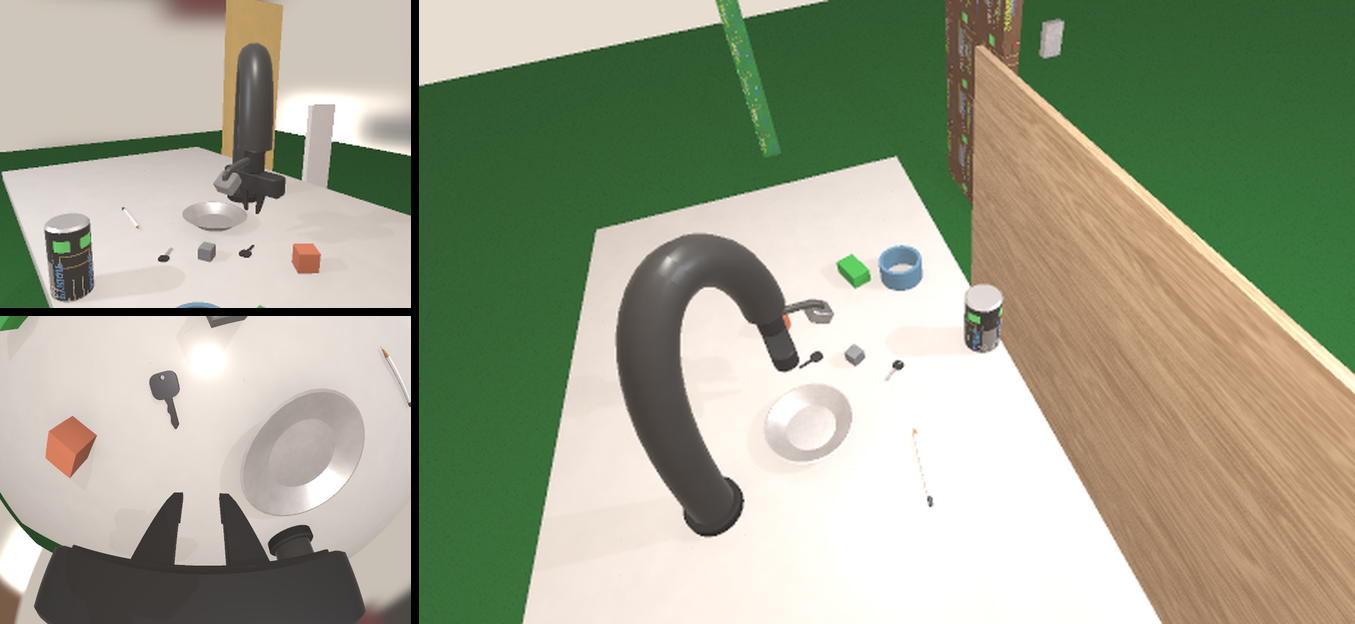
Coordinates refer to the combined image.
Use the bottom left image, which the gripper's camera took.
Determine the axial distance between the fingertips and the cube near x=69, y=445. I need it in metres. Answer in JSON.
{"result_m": 0.029}

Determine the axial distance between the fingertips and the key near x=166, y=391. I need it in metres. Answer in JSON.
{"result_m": 0.060}

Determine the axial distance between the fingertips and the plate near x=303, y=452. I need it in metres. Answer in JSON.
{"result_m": 0.060}

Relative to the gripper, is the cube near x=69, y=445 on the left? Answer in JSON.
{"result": true}

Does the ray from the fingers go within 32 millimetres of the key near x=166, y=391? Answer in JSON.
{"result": false}

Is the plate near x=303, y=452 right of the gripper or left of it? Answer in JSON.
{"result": "right"}

